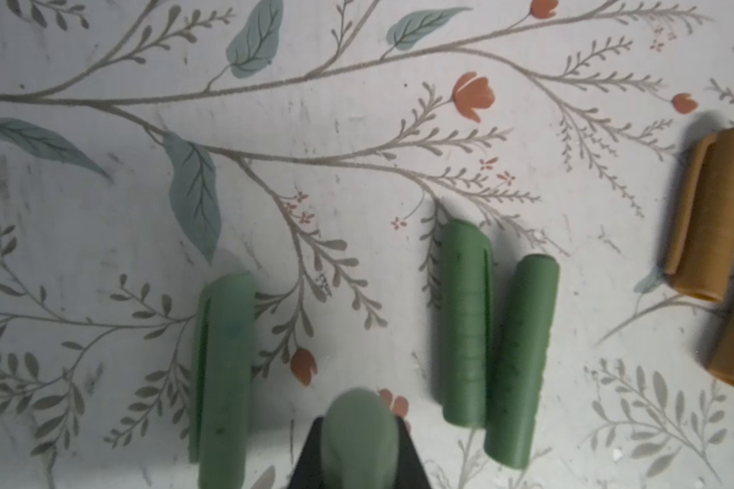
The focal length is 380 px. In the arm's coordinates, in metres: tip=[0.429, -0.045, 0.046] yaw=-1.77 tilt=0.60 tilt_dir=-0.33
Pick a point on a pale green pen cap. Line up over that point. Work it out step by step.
Pale green pen cap: pixel (359, 464)
Spot straight below the gripper: (354, 436)
Error right in the image ≈ -0.001 m
Error up in the image ≈ 0.004 m
Image right, in the arm's axes = (cos(yaw), sin(yaw)) = (cos(-1.77), sin(-1.77)) = (-0.198, -0.980)
Image up, in the arm's axes = (-sin(yaw), cos(yaw)) = (0.980, -0.198)
Move = error right · image right + error up · image up = -0.001 · (-0.198, -0.980) + 0.004 · (0.980, -0.198) = (0.004, 0.000) m
New position = tip + move = (0.429, -0.045) + (0.004, 0.000) = (0.433, -0.045) m
Distance to move = √(0.004² + 0.000²) = 0.004 m
Lined up to begin with (within 0.02 m)? 0.004 < 0.02, so yes
